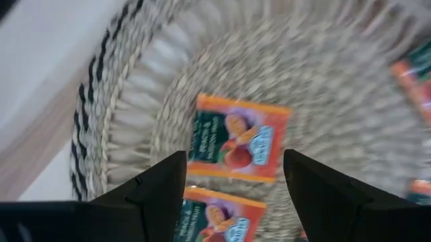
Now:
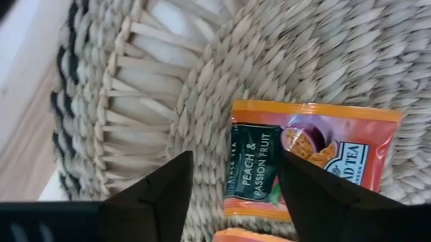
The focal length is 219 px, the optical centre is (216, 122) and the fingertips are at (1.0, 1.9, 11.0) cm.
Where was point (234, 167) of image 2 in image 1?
[196, 139]
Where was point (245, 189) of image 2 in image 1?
[202, 154]
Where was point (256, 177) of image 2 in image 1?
[210, 145]
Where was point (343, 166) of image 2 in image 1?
[260, 139]
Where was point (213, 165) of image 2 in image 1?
[183, 139]
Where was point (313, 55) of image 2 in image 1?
[243, 76]
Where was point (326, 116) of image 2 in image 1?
[251, 109]
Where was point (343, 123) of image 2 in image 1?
[260, 114]
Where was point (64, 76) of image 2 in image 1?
[92, 75]
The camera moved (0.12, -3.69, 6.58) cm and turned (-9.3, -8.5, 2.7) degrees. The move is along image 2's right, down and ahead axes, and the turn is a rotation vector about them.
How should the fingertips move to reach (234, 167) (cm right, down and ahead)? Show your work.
Same point in image 1: (196, 139)
Lens distortion: small
Corrected for the turn = (196, 139) rotated by (9.3, 8.5, -2.7) degrees = (229, 103)
Shift in y = 103 - 167 = -64 px
Pixels from centre = 103 - 122 = -19 px
Depth = (focal length * move down - pixels from centre * move ahead) / shift = (219 * (-3.69) - (-19) * 6.58) / (-64) = (-808.11 - (-125.02)) / (-64) = -683.09 / (-64) = 10.7 cm
Right of the camera = (x - centre x) * depth / focal length = (234 - 216) * 10.7 / 219 = 0.9 cm
Down from the camera = (y - centre y) * depth / focal length = (167 - 122) * 10.7 / 219 = 2.2 cm
From the fingertips = (right, down, depth) - fingertips = (0.9, 2.2, 10.7) - (1.0, 1.9, 11.0) = (-0.1, 0.3, -0.3) cm
Is that point where the fingertips would close? yes
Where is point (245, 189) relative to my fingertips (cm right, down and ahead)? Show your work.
Same point in image 1: (202, 154)
Lens distortion: small
Corrected for the turn = (202, 154) rotated by (9.3, 8.5, -2.7) degrees = (235, 118)
Shift in y = 118 - 189 = -71 px
Pixels from centre = 118 - 122 = -4 px
Depth = (focal length * move down - pixels from centre * move ahead) / shift = (219 * (-3.69) - (-4) * 6.58) / (-71) = (-808.11 - (-26.32)) / (-71) = -781.79 / (-71) = 11.0 cm
Right of the camera = (x - centre x) * depth / focal length = (245 - 216) * 11.0 / 219 = 1.5 cm
Down from the camera = (y - centre y) * depth / focal length = (189 - 122) * 11.0 / 219 = 3.4 cm
From the fingertips = (right, down, depth) - fingertips = (1.5, 3.4, 11.0) - (1.0, 1.9, 11.0) = (0.5, 1.5, 0.0) cm
Is that point where the fingertips would close? maybe
